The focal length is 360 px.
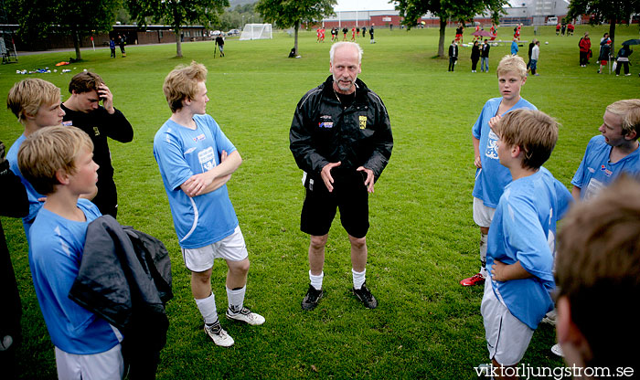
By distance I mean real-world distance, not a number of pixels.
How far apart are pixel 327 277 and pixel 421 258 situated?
4.54ft

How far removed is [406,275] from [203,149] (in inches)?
119

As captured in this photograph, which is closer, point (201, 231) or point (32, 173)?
point (32, 173)

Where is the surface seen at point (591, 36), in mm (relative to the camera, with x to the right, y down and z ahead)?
(34858, -19692, 46375)

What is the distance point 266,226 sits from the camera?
6.12 metres

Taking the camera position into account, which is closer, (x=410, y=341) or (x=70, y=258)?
(x=70, y=258)

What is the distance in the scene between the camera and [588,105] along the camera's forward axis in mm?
13930

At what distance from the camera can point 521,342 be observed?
2527 millimetres

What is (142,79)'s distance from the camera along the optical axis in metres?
23.2

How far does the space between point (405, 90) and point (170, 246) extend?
15669 mm

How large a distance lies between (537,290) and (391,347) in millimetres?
1681

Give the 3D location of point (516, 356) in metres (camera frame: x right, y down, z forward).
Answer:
(1.39, 1.19, 2.56)

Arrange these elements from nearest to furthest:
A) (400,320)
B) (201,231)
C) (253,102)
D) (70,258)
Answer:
(70,258) → (201,231) → (400,320) → (253,102)

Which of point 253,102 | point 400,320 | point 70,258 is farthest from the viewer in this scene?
point 253,102

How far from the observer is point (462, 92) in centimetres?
1748

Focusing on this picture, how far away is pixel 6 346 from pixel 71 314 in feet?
4.84

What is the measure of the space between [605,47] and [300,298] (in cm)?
2705

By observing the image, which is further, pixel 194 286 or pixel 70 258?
pixel 194 286

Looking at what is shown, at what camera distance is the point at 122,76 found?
25359 millimetres

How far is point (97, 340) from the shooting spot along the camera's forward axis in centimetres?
224

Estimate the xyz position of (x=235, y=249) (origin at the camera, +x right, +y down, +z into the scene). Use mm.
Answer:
(-843, 597, 3596)

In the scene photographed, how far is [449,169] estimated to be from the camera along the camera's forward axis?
8375 millimetres

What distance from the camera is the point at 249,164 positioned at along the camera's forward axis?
8.90 metres
